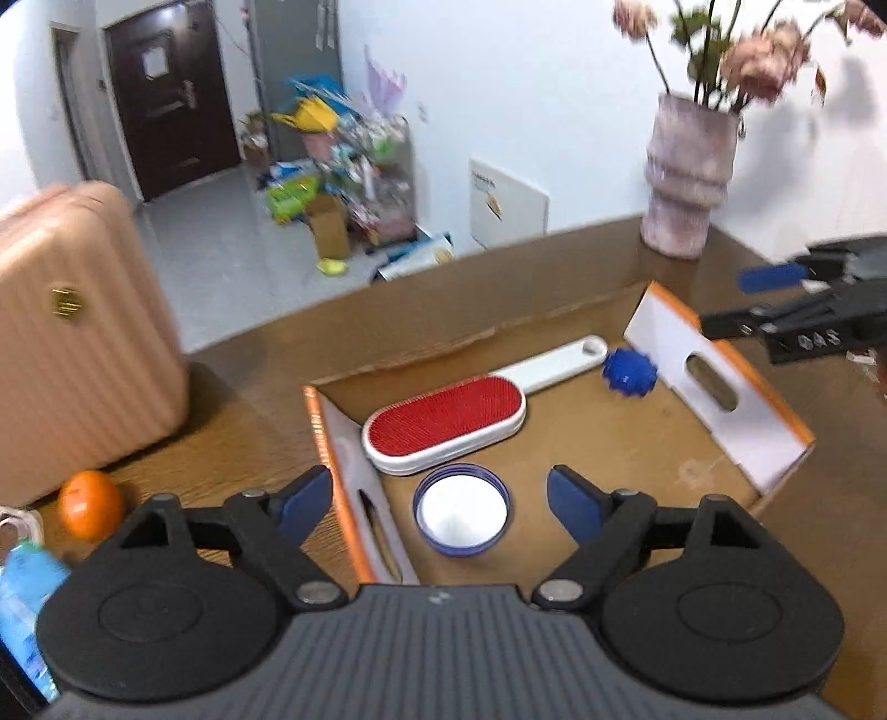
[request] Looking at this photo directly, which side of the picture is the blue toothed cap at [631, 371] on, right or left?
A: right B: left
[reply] A: right
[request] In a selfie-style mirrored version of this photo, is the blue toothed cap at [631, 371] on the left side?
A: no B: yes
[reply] B: yes
